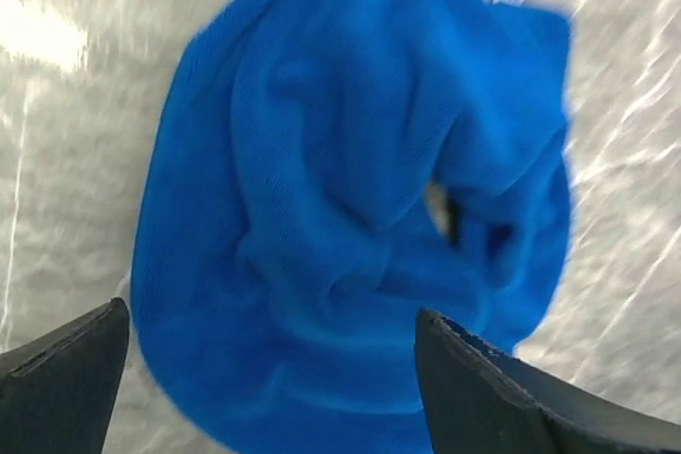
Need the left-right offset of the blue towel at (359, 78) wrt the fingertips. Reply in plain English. The sideways correction needed to align the end effector with the blue towel is 1.3 inches to the right.
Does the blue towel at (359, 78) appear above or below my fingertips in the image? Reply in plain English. The blue towel at (359, 78) appears above the fingertips in the image.
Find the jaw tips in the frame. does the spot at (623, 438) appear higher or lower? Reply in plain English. In the frame, the spot at (623, 438) appears lower than the jaw tips.
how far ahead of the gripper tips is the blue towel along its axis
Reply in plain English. Along the gripper's pointing direction, the blue towel lies ahead of the fingertips by 4.5 inches.
